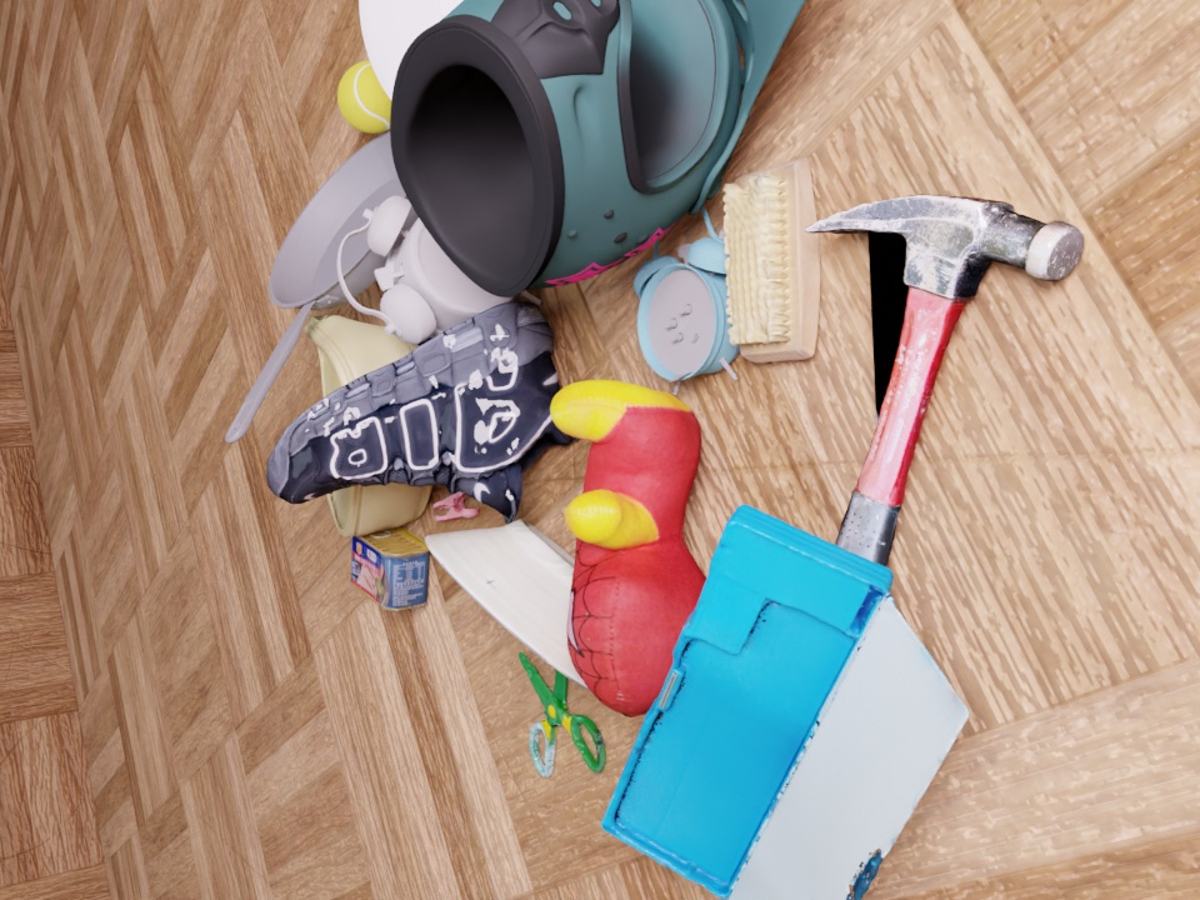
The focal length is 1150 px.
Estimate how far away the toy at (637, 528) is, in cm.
74.2
